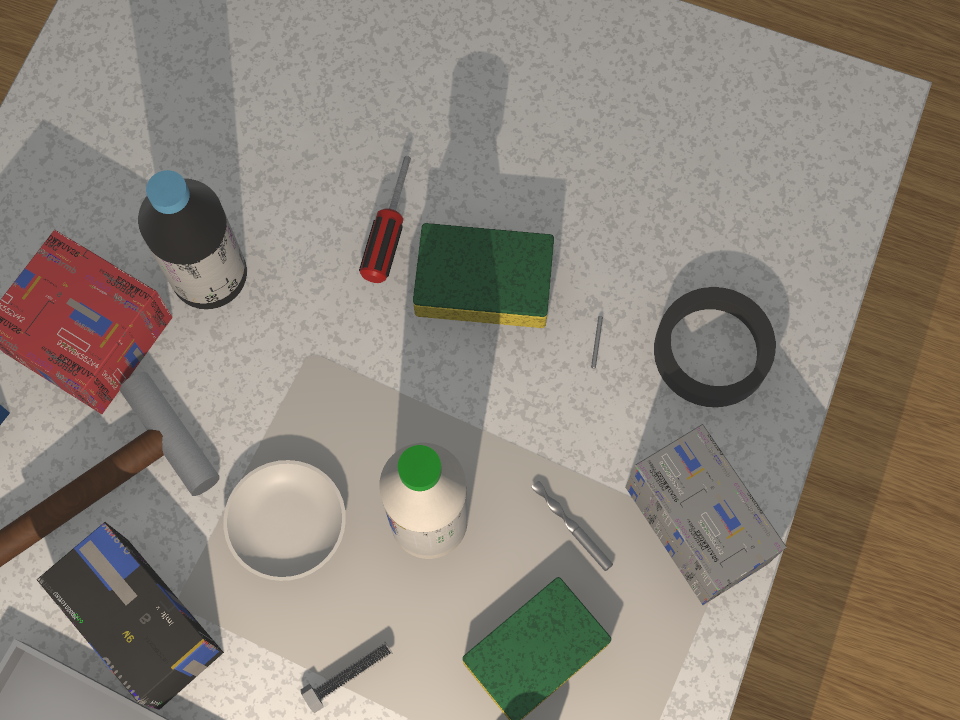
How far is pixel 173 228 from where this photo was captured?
1.086m

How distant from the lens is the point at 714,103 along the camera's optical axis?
1.279 meters

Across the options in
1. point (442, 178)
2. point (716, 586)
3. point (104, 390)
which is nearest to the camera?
point (716, 586)

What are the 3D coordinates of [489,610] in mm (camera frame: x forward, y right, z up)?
(1139, 8, -201)

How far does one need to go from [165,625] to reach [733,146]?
2.084 ft

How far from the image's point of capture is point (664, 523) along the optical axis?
1109 mm

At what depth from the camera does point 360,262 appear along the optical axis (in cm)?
123.2

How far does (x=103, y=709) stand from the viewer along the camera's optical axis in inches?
43.85

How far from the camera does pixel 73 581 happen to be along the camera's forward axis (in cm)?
107.2

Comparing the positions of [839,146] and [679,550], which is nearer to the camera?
[679,550]

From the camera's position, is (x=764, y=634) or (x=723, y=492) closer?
(x=723, y=492)

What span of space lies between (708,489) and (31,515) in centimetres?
53.7

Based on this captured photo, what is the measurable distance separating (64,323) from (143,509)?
0.164 metres

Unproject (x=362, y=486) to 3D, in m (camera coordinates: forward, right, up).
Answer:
(1.171, -0.097, -0.104)

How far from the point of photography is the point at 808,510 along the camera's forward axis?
6.199ft

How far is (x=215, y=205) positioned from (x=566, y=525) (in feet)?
1.241

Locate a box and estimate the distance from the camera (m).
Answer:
(79, 321), 1.146 m

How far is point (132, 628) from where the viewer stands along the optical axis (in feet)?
3.482
